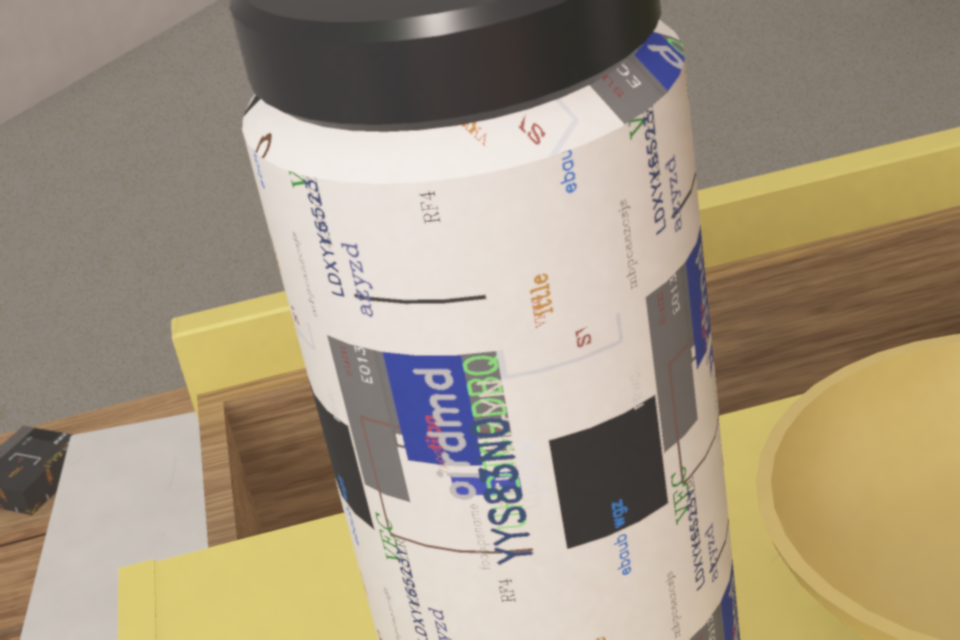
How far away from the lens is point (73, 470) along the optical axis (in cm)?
87.7

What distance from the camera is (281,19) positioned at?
0.622 feet

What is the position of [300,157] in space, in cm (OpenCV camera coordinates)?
(-2.4, -2.2, 19.7)

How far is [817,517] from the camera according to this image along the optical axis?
30.7 centimetres

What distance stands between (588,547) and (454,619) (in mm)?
26

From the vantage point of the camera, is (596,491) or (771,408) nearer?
(596,491)

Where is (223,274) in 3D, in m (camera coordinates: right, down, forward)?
(-0.476, -0.084, 2.758)

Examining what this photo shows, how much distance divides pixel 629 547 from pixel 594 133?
6.7 cm

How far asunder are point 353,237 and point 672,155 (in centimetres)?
4.5

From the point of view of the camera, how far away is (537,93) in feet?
0.613

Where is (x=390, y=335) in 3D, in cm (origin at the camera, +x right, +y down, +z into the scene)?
(-1.2, 0.2, 20.3)

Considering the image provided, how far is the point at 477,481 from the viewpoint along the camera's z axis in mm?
213

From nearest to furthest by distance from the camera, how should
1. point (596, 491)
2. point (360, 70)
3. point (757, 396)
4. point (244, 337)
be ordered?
point (360, 70)
point (596, 491)
point (244, 337)
point (757, 396)

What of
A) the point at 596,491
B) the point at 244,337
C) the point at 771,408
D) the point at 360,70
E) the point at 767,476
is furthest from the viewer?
the point at 244,337

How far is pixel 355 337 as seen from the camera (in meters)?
0.207

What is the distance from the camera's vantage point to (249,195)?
3035 millimetres

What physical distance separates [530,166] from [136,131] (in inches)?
132.52

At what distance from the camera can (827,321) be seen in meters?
0.497

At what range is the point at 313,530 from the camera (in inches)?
13.71

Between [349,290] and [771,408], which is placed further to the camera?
[771,408]

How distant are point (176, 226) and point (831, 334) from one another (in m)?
2.577

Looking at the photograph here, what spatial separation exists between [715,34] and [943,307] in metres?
2.956
